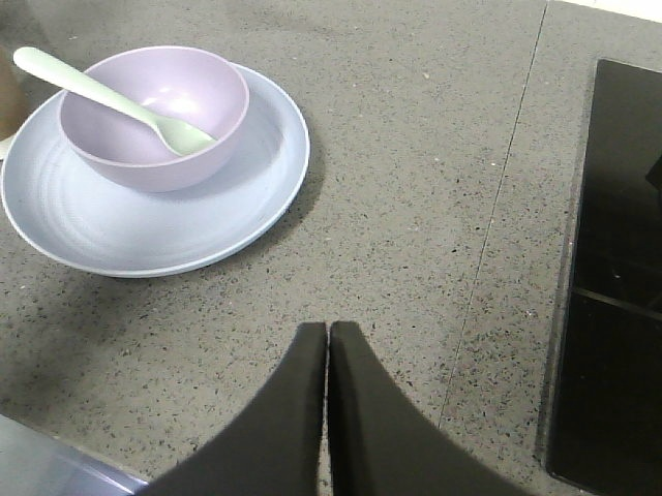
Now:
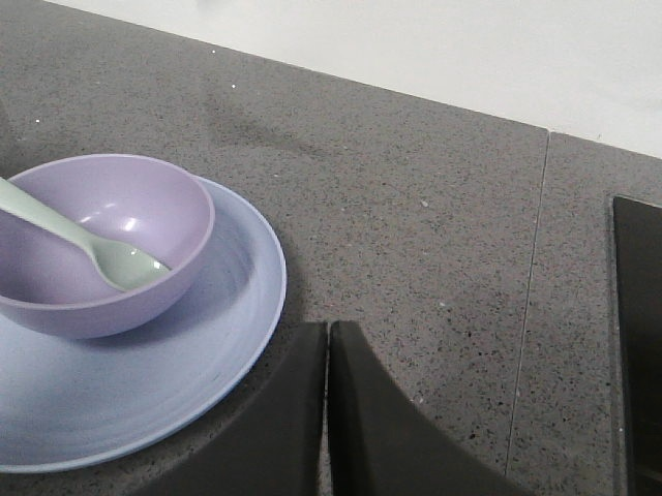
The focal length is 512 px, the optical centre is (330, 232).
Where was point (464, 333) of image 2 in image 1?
[454, 180]
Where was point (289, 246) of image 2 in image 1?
[310, 119]
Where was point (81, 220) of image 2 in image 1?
[143, 103]
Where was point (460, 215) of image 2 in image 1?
[457, 84]
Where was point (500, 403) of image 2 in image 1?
[477, 228]
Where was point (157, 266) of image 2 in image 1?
[206, 137]
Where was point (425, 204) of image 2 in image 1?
[427, 76]
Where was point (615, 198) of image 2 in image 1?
[600, 61]
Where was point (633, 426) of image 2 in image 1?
[579, 239]
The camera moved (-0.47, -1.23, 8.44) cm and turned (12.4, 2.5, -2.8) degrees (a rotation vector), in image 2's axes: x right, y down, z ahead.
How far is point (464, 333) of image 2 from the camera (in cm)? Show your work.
Same point in image 1: (454, 180)
Lens distortion: small
Corrected for the turn = (454, 180) rotated by (-12.4, -2.5, 2.8) degrees = (430, 297)
Shift in y = 297 - 333 = -36 px
Pixels from centre = 297 - 232 = 65 px
Depth = (focal length · move down - pixels from centre · move ahead) / shift = (512 · (-1.23) - 65 · 8.44) / (-36) = (-629.76 - 548.6) / (-36) = -1178.36 / (-36) = 32.7 cm
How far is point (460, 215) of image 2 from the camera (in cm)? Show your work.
Same point in image 1: (457, 84)
Lens distortion: small
Corrected for the turn = (457, 84) rotated by (-12.4, -2.5, 2.8) degrees = (433, 205)
Shift in x = 433 - 460 = -27 px
Pixels from centre = 433 - 330 = 103 px
Depth = (focal length · move right - pixels from centre · move ahead) / shift = (512 · (-0.47) - 103 · 8.44) / (-27) = (-240.64 - 869.32) / (-27) = -1109.96 / (-27) = 41.1 cm
